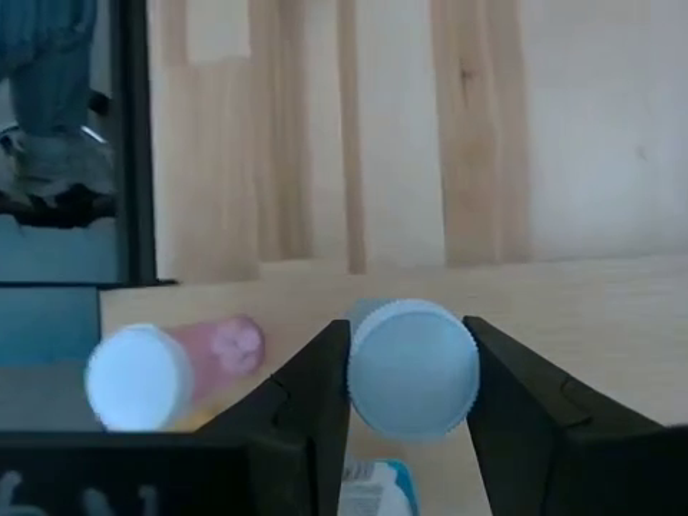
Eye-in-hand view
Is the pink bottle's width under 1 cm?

No.

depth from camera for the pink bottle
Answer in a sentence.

From the look of it, the pink bottle is 11.4 cm from the camera.

